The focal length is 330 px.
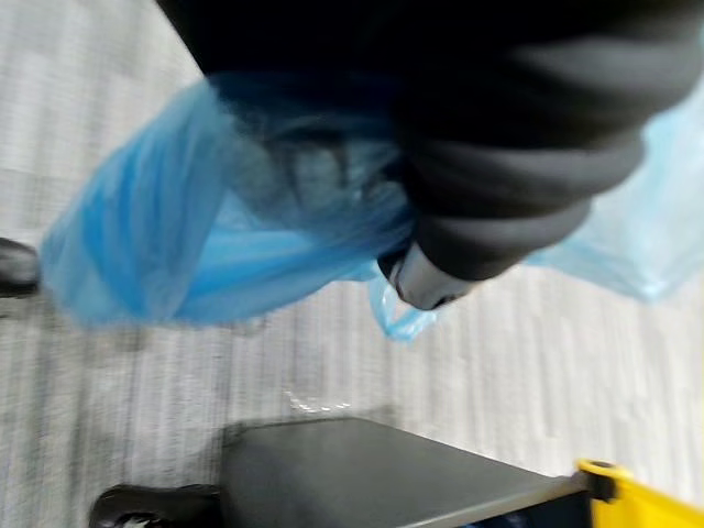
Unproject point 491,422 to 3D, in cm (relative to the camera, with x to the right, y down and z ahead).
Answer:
(32.7, 38.8, 85.5)

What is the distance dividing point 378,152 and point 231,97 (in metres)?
0.031

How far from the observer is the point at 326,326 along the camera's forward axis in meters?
0.636

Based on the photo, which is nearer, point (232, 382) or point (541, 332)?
point (232, 382)

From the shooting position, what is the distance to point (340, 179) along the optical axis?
0.076 meters

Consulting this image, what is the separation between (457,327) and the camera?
2.767ft

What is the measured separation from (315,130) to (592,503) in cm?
37.8

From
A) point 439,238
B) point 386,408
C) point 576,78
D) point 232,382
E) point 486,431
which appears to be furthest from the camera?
point 486,431

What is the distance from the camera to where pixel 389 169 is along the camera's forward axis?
0.229 feet

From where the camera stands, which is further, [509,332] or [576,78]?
[509,332]

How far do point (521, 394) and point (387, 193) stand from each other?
1.029 meters

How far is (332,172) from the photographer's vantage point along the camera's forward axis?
0.075m

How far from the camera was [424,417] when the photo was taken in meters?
0.741

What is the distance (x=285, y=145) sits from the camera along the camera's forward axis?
7.3cm

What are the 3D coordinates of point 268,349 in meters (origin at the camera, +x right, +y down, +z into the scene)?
(-0.162, 0.132, 0.568)

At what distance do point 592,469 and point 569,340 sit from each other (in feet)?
3.011

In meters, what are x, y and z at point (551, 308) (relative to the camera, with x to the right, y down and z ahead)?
(0.604, 0.118, 1.072)

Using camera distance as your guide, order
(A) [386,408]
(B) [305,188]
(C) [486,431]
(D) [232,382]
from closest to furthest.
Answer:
(B) [305,188], (D) [232,382], (A) [386,408], (C) [486,431]

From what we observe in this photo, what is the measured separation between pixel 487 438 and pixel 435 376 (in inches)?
9.35

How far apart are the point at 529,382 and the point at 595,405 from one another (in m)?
0.363

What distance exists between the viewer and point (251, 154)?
78 millimetres

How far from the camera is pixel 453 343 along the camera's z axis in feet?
2.723

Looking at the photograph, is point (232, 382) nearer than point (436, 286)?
No
